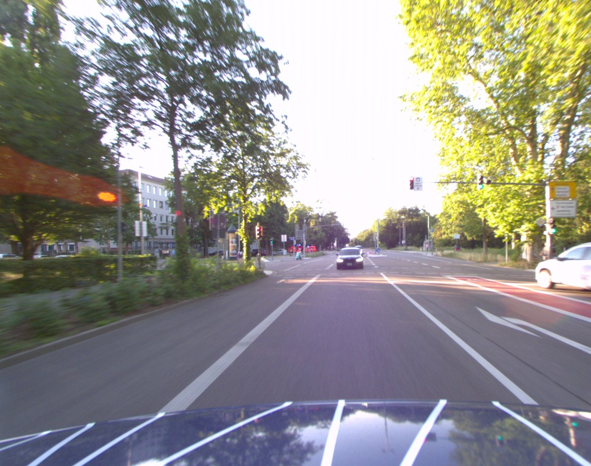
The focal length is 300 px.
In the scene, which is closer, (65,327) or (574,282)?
(65,327)

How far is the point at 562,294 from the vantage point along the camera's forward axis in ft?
29.2

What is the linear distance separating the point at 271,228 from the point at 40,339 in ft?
188

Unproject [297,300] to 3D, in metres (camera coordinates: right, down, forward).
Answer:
(0.11, 2.18, 9.59)

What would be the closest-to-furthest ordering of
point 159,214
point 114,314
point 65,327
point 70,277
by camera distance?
1. point 65,327
2. point 114,314
3. point 70,277
4. point 159,214

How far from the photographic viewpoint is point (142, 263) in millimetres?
17792

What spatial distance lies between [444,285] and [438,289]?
5.04ft

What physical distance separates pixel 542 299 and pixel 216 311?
9.69 metres

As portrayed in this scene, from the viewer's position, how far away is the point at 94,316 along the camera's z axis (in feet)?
22.9

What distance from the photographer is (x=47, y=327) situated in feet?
19.6

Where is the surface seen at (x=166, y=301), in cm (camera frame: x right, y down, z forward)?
(-371, 206, 947)

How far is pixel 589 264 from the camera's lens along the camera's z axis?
7534mm

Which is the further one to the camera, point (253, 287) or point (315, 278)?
point (315, 278)

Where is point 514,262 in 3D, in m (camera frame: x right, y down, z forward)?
(16.22, 2.13, 19.92)

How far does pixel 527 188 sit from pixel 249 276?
59.4 feet

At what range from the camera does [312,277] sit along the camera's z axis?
16.6 m

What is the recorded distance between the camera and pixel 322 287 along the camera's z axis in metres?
12.4

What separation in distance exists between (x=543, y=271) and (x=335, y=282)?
8.27 meters

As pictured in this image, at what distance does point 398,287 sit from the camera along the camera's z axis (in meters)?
11.1

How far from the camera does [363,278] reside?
14810 millimetres

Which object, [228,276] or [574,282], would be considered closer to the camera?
[574,282]

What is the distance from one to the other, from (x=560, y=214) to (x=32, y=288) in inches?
997

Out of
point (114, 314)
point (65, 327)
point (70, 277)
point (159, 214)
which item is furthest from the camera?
point (159, 214)
